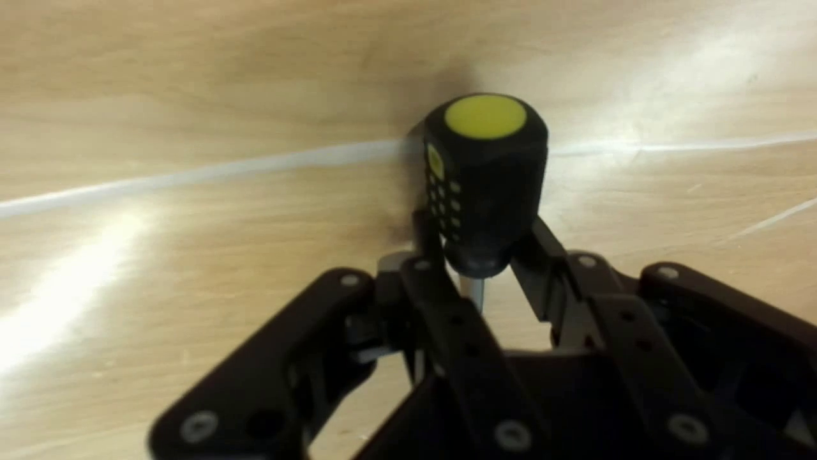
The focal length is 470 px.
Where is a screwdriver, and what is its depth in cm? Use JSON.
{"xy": [488, 172], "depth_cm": 12.4}
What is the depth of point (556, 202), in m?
0.17
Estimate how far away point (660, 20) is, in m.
0.14
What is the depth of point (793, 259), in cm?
20.5
